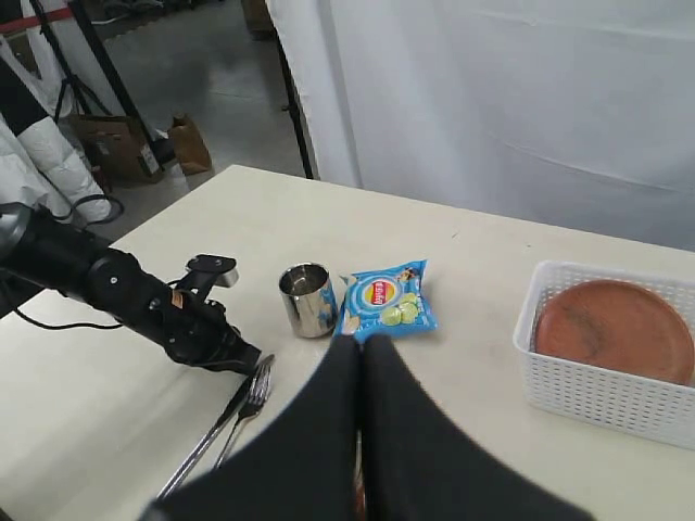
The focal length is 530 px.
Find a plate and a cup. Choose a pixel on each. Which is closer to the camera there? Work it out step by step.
Plate: at (614, 329), depth ≈ 56.6 cm
Cup: at (310, 301), depth ≈ 66.7 cm
Compare the depths: 56.6 < 66.7
Closer to the camera: plate
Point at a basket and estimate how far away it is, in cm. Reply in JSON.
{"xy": [608, 380], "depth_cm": 48.6}
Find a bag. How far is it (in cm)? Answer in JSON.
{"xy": [390, 299], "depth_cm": 68.0}
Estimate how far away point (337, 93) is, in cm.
136.7
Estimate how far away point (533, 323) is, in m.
0.587
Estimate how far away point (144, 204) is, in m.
2.729
